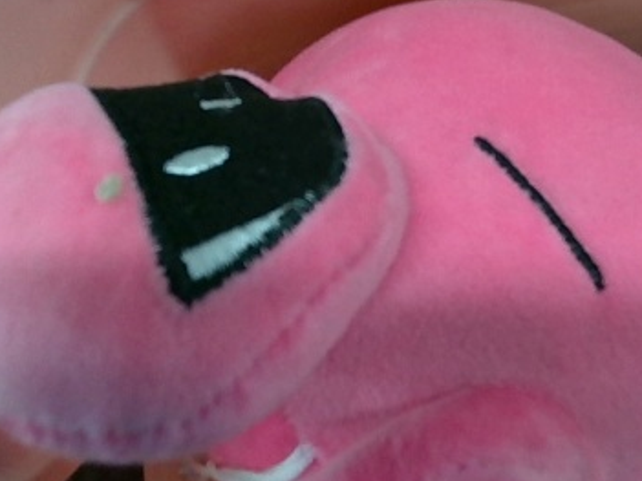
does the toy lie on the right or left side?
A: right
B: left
A: right
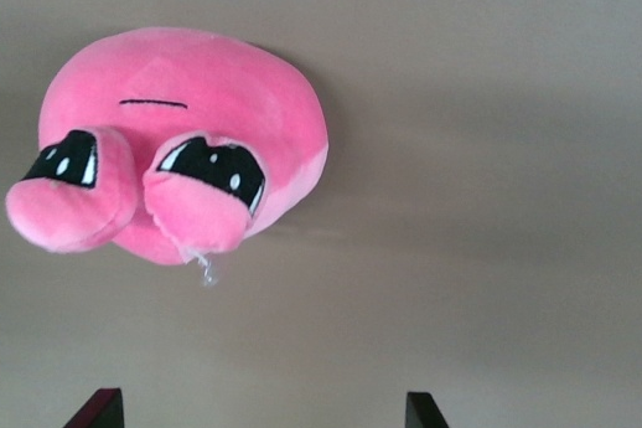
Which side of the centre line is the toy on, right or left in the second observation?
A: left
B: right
A: left
